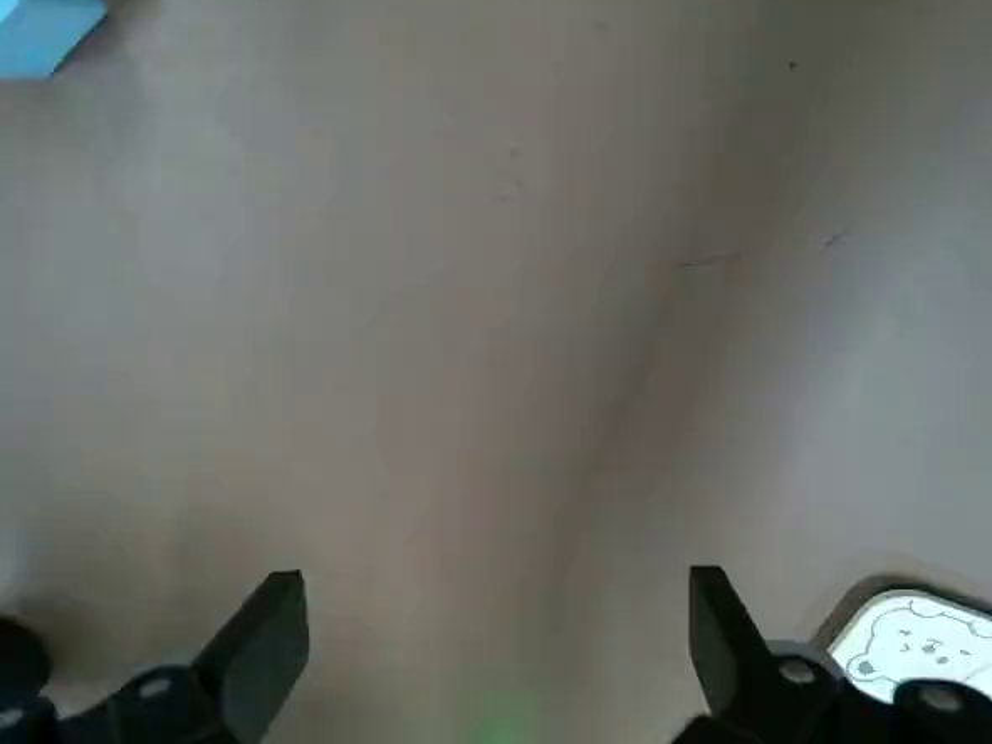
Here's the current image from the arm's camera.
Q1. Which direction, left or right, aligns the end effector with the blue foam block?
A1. Left

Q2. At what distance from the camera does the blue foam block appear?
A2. Approx. 32.9 cm

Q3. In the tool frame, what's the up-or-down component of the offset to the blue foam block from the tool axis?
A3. 20.3 cm up

